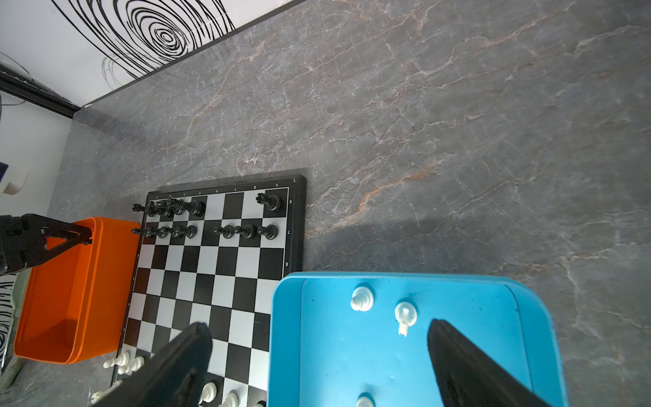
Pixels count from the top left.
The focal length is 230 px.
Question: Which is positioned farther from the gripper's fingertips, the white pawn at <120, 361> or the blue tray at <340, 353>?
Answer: The white pawn.

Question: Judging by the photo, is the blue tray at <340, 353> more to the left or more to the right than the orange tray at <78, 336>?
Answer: Right.

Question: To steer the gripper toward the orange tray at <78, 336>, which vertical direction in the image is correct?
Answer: Down.

